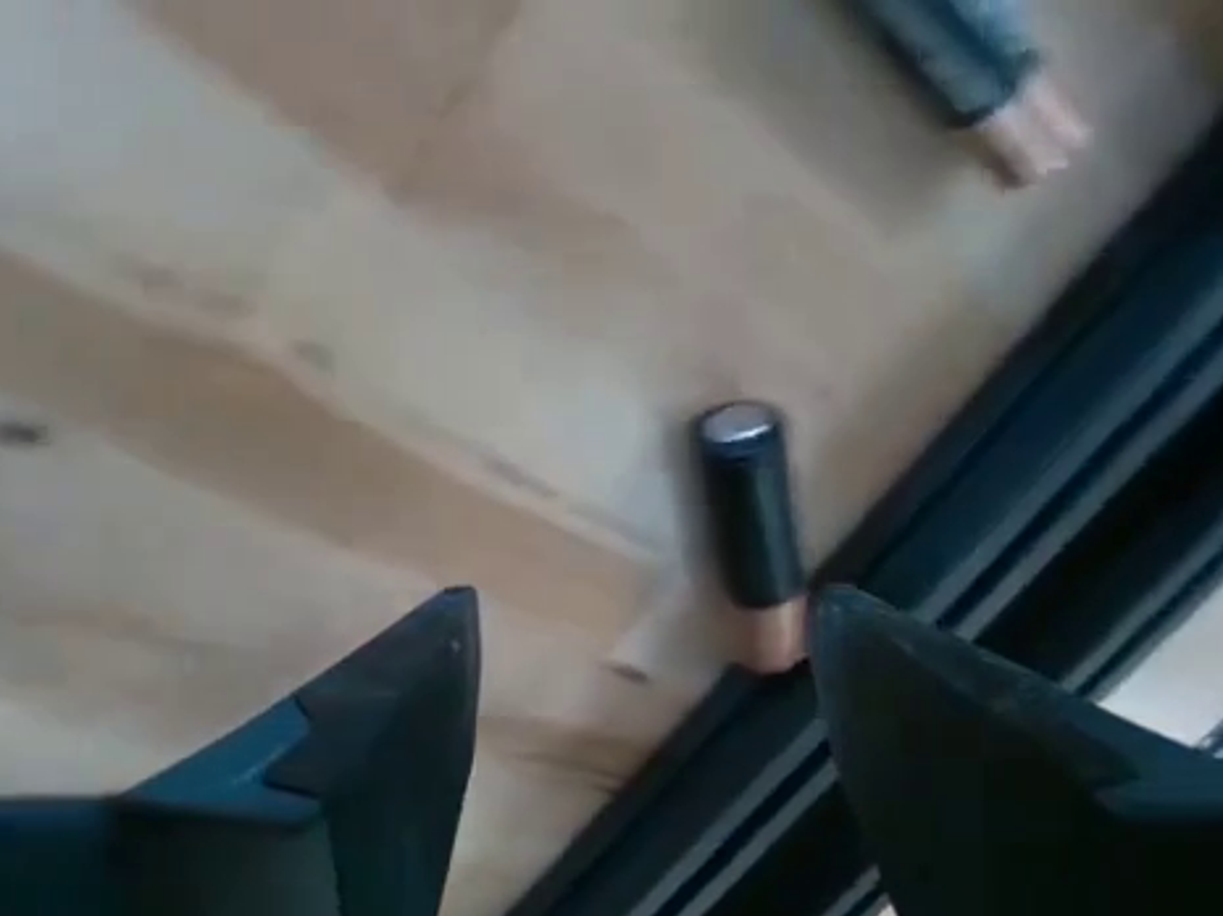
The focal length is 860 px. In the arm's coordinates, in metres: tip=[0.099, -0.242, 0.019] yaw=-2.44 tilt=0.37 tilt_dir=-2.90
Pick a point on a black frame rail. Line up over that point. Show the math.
Black frame rail: at (1161, 422)
Spot straight below the gripper: (588, 510)
Gap right in the picture ≈ 0.094 m
Gap up in the picture ≈ 0.008 m
Picture right, in the arm's axes = (cos(yaw), sin(yaw)) = (cos(-2.44), sin(-2.44)) = (-0.764, -0.645)
Picture up, in the arm's axes = (-sin(yaw), cos(yaw)) = (0.645, -0.764)
Move = gap right · picture right + gap up · picture up = 0.094 · (-0.764, -0.645) + 0.008 · (0.645, -0.764) = (-0.067, -0.067) m
Target = tip + move = (0.099, -0.242) + (-0.067, -0.067) = (0.032, -0.309) m
Length of the move = √((-0.067)² + (-0.067)²) = 0.095 m
Already lined up (within 0.02 m)? 0.095 ≥ 0.02, so no
